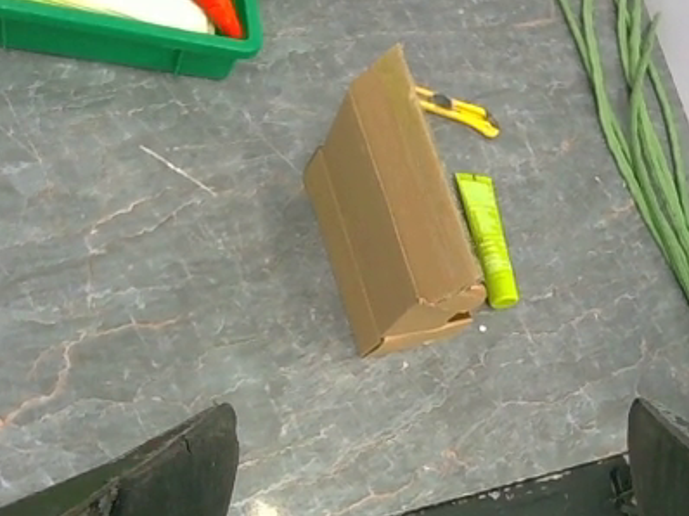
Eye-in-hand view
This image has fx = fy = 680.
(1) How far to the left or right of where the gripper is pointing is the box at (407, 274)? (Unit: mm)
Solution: For the box at (407, 274): 19 mm left.
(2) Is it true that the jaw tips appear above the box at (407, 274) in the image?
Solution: No.
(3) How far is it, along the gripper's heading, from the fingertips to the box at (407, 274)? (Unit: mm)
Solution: The box at (407, 274): 258 mm.
